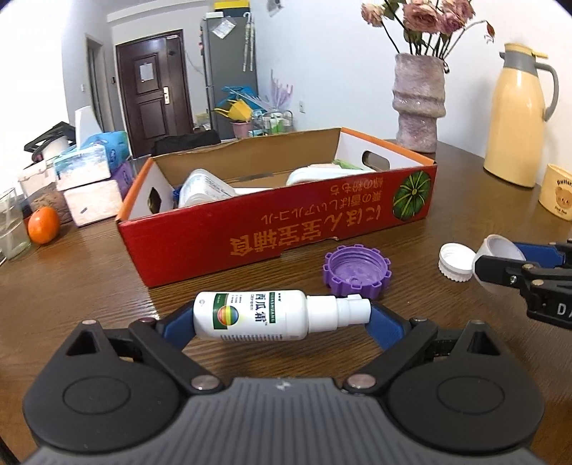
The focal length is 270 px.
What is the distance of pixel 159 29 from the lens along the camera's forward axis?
297.7 centimetres

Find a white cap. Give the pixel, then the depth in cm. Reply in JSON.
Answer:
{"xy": [456, 263], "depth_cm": 20.7}

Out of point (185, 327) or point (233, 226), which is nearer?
point (185, 327)

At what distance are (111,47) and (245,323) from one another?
4.894 meters

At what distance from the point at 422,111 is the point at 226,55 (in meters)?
2.683

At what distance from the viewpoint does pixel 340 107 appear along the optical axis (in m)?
1.332

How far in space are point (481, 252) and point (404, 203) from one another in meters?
0.123

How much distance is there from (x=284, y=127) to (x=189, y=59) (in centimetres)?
305.1

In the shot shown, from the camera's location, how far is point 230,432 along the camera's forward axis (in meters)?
0.042

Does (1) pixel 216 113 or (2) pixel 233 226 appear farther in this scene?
(1) pixel 216 113

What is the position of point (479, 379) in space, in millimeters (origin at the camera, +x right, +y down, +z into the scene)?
(51, 37, 49)

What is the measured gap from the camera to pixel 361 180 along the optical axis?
9.21 inches

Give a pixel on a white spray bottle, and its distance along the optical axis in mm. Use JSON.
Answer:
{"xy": [250, 315], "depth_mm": 129}

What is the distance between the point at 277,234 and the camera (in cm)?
23.5

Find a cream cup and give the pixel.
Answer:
[557,195]

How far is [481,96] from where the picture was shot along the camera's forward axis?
1.767 ft

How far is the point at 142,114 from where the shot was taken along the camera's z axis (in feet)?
12.118

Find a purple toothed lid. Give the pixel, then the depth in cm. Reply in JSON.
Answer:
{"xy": [357, 271], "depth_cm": 20.5}

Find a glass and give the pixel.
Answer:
(13, 225)

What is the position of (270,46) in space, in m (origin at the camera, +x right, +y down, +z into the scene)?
(-0.125, -1.749, 1.978)

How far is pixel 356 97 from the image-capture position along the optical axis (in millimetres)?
1176

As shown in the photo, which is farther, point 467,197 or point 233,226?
point 467,197

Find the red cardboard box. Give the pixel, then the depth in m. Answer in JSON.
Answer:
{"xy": [279, 229], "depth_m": 0.234}
